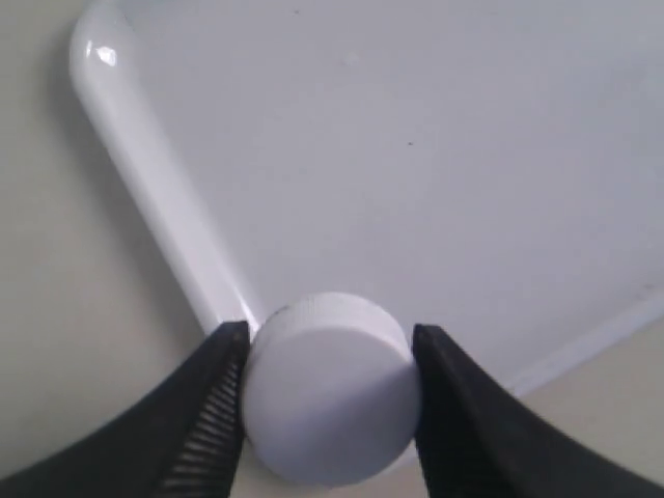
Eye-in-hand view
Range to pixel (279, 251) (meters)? 0.187 meters.
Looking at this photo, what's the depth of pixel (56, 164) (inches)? I'd estimate 7.7 inches.
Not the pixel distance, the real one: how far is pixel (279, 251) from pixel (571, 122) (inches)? Estimated: 4.6 inches.
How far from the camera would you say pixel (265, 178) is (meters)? Maybe 0.191 meters.
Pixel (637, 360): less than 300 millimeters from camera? Yes.
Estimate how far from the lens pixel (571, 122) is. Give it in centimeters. The camera is 18.6 centimeters from pixel (571, 122).
